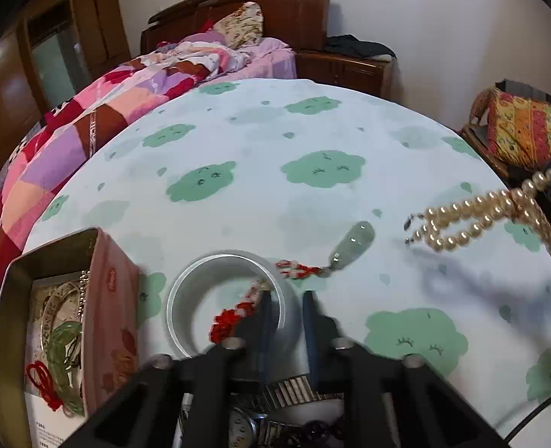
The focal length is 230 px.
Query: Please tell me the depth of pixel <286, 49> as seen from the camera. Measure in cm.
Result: 114.5 centimetres.
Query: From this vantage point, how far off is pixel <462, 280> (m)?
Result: 0.115 metres.
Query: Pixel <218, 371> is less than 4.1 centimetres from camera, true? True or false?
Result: False.
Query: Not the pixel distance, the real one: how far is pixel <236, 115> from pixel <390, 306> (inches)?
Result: 10.2 inches.
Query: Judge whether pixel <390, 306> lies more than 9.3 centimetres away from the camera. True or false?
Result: True.
